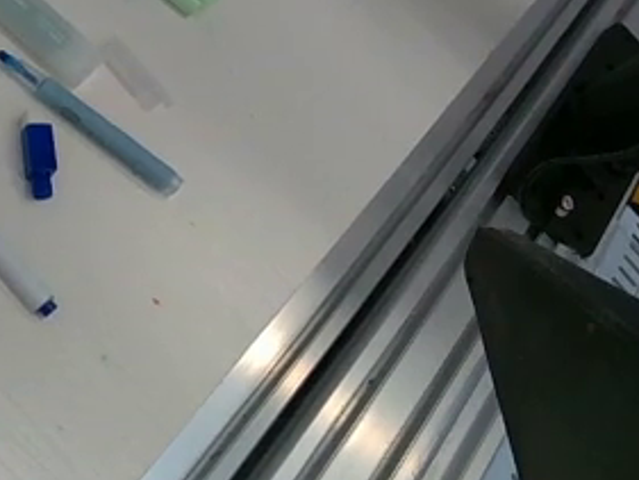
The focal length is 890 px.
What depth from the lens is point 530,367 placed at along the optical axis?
129 mm

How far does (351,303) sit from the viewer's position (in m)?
0.467

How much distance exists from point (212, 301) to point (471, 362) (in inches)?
6.04

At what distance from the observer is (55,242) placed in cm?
38.6

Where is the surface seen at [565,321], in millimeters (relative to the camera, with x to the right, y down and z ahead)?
(31, 10, 118)

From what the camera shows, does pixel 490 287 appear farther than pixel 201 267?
No

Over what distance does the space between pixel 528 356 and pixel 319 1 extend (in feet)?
1.382

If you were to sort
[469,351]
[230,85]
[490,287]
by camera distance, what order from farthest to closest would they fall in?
1. [469,351]
2. [230,85]
3. [490,287]

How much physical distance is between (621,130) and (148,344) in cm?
33.2

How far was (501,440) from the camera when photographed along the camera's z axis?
487 millimetres

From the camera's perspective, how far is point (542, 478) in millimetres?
127

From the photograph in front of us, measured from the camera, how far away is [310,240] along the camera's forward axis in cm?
46.2

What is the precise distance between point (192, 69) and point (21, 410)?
193 millimetres

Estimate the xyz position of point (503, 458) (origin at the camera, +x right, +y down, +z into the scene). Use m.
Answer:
(0.093, 0.111, 0.485)

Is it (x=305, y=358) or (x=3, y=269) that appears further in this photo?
(x=305, y=358)

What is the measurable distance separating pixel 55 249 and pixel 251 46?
0.542 feet

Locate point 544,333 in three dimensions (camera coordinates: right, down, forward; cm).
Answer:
(2.9, 1.2, 12.3)

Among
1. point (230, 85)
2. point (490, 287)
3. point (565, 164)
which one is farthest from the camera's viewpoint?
point (565, 164)

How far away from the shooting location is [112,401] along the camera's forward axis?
14.98 inches

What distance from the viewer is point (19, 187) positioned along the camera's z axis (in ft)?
1.259

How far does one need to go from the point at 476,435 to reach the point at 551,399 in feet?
1.214

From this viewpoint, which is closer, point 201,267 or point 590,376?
point 590,376

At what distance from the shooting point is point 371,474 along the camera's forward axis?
44.1 cm
